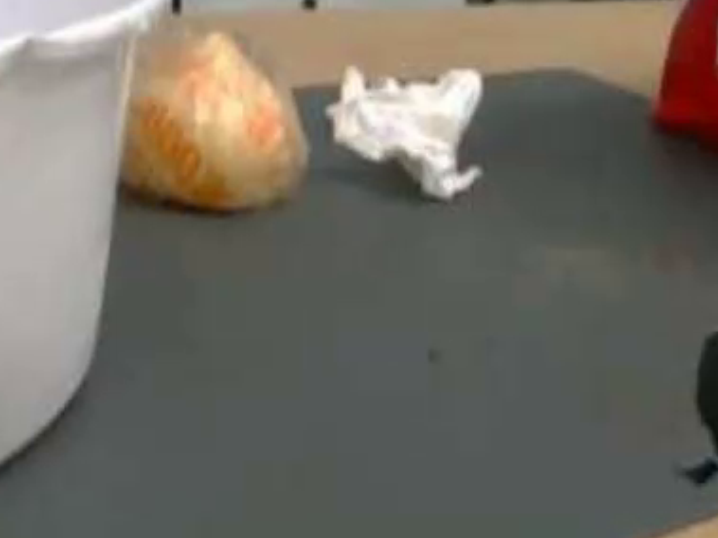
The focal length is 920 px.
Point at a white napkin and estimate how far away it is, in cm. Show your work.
Position in the image: (389, 122)
Opposite edges: (334, 133), (460, 135)
Apparent size = sqrt((460 - 334)**2 + (135 - 133)**2) = 126 px
Actual size ~ 6.6 cm
Depth = focal length * actual size / apparent size = 920 * 6.6 / 126 = 48.2 cm
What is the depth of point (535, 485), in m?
0.262
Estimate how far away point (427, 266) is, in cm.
37.9
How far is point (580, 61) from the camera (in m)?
0.719
